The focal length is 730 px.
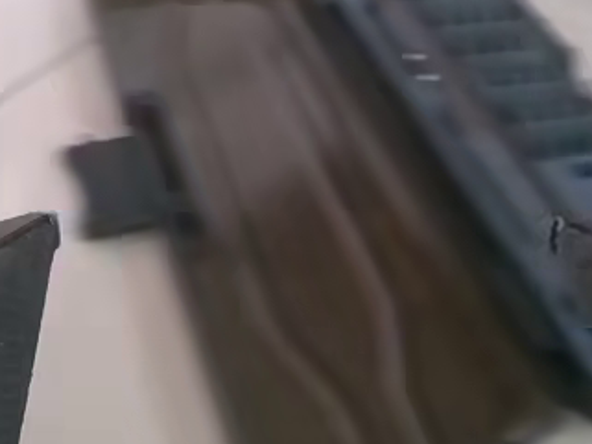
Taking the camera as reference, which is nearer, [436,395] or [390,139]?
[436,395]

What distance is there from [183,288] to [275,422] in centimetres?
4.1

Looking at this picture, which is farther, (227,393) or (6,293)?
(227,393)

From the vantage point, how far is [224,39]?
253mm

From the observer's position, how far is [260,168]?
218 millimetres

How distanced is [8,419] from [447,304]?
5.43 inches

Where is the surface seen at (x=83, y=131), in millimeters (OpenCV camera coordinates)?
(-65, -28, 217)

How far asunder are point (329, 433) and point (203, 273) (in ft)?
0.168

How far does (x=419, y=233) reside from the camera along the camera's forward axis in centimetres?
21.3

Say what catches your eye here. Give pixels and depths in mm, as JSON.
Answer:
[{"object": "small black latch", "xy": [122, 186], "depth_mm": 201}]

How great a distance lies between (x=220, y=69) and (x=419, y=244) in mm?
89

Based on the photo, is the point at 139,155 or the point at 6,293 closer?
the point at 6,293

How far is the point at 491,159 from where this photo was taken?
0.217 meters

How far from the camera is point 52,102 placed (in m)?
0.222

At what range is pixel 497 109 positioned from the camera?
232mm

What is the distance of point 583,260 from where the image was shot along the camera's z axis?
0.321 ft

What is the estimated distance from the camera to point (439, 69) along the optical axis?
0.786 feet

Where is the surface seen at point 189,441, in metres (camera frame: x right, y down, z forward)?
(-0.024, 0.049, 0.165)
